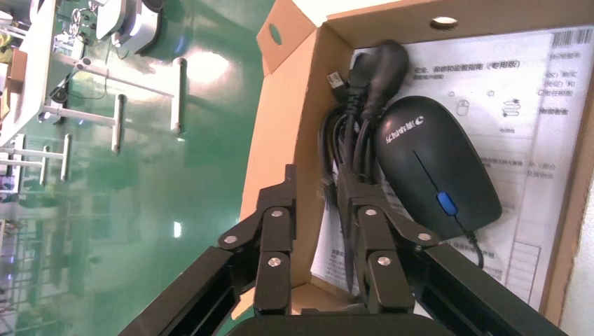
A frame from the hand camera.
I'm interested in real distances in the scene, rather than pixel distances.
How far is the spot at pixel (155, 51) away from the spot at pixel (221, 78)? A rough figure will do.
about 81 cm
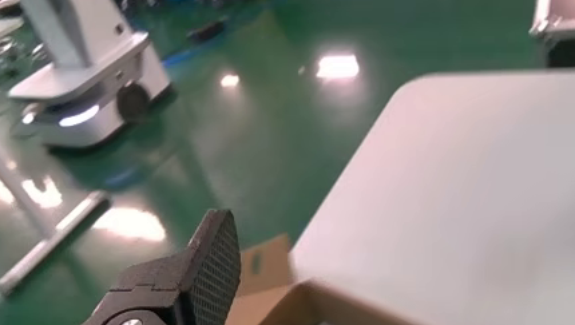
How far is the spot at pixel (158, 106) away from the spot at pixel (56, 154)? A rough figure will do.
about 46 cm
